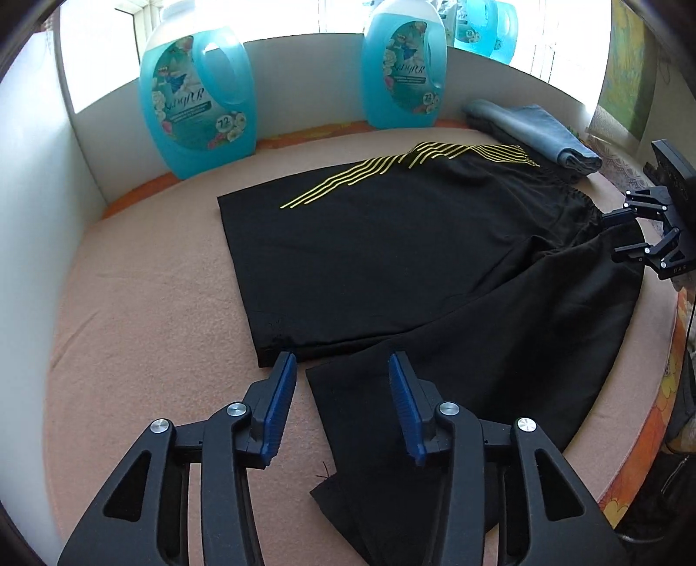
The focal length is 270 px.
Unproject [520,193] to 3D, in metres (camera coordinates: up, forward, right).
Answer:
(0.117, 0.261, 0.217)

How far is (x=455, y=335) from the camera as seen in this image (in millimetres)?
147

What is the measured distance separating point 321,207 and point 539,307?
20.1 cm

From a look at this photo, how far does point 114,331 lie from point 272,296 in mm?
152

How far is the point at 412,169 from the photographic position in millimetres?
282

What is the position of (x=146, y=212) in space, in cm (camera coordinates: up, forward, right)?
(10.2, 27.5, -26.2)

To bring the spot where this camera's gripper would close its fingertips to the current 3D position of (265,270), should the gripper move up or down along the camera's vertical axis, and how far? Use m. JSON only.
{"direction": "up", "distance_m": 0.049}

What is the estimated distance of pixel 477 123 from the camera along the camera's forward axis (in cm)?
43.3

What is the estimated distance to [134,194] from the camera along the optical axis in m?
0.33

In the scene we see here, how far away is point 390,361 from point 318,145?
34.2cm

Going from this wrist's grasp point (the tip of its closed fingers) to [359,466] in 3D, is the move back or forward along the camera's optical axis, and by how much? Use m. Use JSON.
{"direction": "back", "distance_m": 0.024}

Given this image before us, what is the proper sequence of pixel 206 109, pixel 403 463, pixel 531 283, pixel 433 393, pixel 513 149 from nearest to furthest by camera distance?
pixel 433 393
pixel 403 463
pixel 531 283
pixel 206 109
pixel 513 149

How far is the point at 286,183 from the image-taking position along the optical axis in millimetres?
270

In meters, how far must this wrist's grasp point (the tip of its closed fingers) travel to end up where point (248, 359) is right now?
0.06

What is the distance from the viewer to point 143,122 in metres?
0.27

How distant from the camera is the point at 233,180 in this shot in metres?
0.30

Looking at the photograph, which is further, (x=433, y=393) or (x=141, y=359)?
(x=141, y=359)

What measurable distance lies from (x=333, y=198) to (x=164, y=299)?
0.593 feet

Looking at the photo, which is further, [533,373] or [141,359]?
[141,359]

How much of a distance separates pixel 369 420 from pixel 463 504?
0.282 ft

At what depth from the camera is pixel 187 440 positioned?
0.206 feet

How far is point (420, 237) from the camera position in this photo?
213 millimetres

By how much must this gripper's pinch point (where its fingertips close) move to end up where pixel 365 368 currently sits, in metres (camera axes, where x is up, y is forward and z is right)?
(-0.007, 0.007, 0.012)

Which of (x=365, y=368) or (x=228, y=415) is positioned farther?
(x=365, y=368)

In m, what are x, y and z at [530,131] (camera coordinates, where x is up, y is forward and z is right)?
(0.286, 0.335, 0.340)

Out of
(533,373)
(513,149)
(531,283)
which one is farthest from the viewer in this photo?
(513,149)

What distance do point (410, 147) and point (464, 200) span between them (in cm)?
15.2
